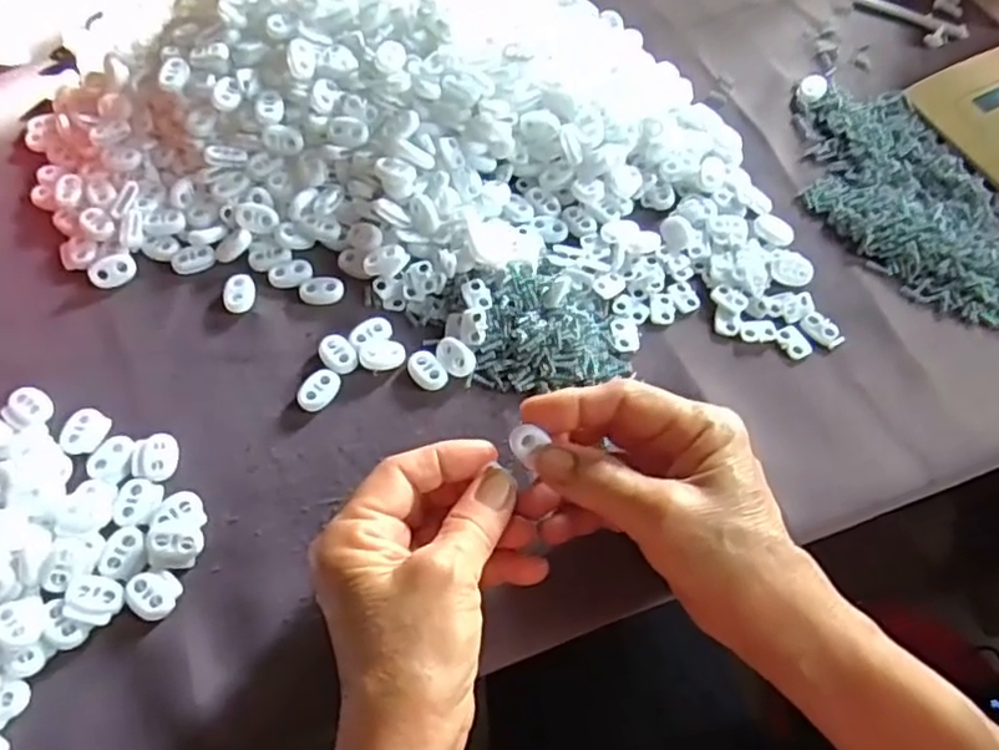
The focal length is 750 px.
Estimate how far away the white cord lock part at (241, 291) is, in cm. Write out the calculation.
Endpoints: (239, 273), (239, 314)
True size ≈ 2.1 cm
Size in the image = 314 − 273 = 41 px
Depth = focal length × true size ÷ size in the image = 750 × 2.1 ÷ 41 = 38.4 cm
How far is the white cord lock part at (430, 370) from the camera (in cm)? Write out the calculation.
Endpoints: (412, 353), (440, 389)
True size ≈ 2.2 cm
Size in the image = √((440 − 412)² + (389 − 353)²) = 46 px
Depth = focal length × true size ÷ size in the image = 750 × 2.2 ÷ 46 = 35.9 cm
